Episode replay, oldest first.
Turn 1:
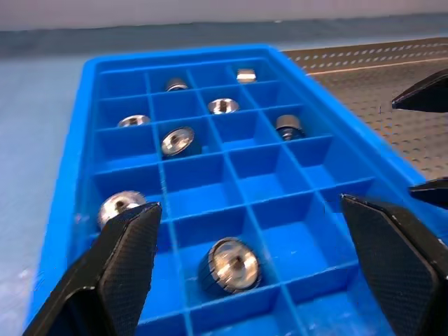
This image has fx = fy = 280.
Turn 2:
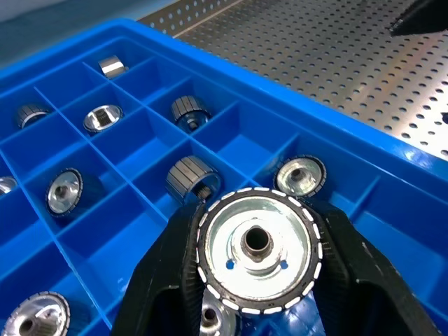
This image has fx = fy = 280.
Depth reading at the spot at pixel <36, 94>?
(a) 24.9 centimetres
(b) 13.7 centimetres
(a) 24.9 centimetres
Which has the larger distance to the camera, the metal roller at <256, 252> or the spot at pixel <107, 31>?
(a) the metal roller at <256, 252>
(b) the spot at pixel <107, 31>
(b) the spot at pixel <107, 31>
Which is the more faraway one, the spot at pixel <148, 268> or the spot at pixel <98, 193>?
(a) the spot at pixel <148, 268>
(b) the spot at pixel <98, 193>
(b) the spot at pixel <98, 193>
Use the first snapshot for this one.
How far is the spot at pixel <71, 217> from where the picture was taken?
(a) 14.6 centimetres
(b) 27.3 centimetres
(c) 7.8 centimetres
(a) 14.6 centimetres
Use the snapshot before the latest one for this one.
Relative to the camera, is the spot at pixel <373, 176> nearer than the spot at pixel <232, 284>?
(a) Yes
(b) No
(b) No
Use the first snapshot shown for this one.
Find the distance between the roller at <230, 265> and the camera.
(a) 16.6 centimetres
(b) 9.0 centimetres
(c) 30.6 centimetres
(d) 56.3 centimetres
(a) 16.6 centimetres
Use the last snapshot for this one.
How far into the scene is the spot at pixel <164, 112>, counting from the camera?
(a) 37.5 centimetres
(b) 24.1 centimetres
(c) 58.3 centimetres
(b) 24.1 centimetres
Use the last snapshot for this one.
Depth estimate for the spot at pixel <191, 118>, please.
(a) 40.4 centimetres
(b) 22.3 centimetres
(b) 22.3 centimetres
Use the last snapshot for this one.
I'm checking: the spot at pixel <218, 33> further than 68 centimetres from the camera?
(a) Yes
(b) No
(b) No
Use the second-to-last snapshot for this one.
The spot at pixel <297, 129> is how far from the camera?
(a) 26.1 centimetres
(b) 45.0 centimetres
(a) 26.1 centimetres
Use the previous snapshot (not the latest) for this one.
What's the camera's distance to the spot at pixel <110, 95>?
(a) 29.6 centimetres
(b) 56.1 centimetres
(a) 29.6 centimetres
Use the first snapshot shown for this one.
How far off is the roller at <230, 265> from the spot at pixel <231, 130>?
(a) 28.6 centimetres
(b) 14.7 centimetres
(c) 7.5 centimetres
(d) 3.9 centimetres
(b) 14.7 centimetres
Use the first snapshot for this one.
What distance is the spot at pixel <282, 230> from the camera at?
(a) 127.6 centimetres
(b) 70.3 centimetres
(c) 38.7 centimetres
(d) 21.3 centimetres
(d) 21.3 centimetres
